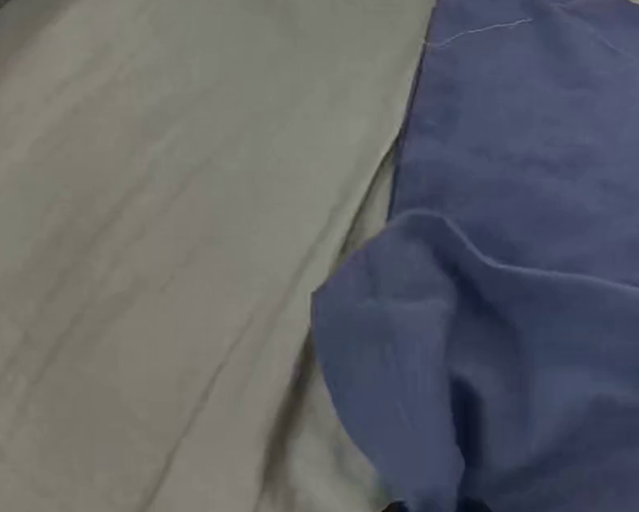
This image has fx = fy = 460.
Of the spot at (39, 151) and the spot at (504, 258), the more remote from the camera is the spot at (39, 151).
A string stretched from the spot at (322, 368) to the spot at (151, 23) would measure 297 mm.
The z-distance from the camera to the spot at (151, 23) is 313 mm.
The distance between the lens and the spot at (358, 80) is 235 mm.
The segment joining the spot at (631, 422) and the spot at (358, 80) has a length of 204 mm.
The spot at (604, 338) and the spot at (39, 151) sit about 302 mm from each other.
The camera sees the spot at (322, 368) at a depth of 148 mm.
